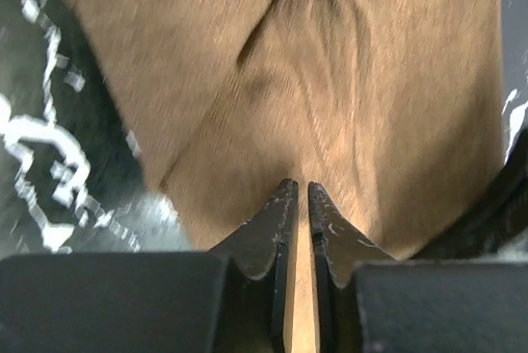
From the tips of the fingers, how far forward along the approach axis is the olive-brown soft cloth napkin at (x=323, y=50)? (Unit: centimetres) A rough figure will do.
Roughly 3 centimetres

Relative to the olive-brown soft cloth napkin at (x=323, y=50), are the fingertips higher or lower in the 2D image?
Lower

